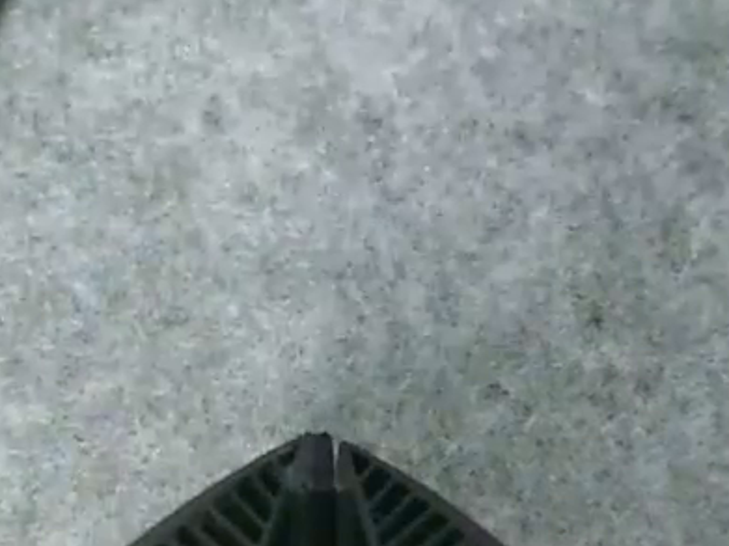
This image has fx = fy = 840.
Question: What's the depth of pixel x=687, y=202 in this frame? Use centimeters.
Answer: I'd estimate 13.7 cm.

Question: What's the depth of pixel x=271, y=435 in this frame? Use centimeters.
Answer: I'd estimate 13.6 cm.

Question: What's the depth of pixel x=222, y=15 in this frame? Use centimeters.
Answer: I'd estimate 14.7 cm.

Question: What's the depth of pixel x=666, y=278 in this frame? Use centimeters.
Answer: I'd estimate 13.6 cm.

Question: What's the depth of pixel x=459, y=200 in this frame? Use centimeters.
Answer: I'd estimate 14.0 cm.

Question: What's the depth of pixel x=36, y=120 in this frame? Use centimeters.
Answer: I'd estimate 14.7 cm.

